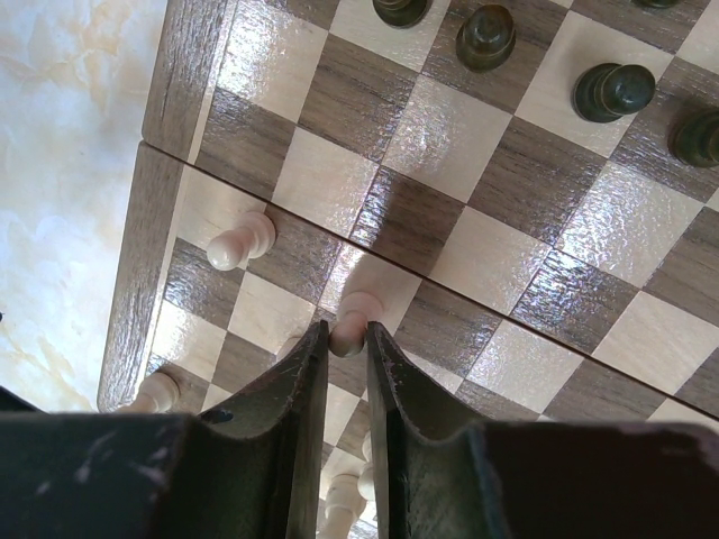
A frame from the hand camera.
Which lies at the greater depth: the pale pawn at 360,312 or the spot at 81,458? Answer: the pale pawn at 360,312
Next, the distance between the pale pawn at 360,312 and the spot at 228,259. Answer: 4.8 cm
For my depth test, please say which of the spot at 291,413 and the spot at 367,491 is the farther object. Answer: the spot at 367,491
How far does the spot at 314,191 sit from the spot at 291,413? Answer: 9.2 cm
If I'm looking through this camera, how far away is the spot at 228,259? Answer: 13.7 cm
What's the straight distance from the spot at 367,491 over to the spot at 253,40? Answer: 17.1 cm
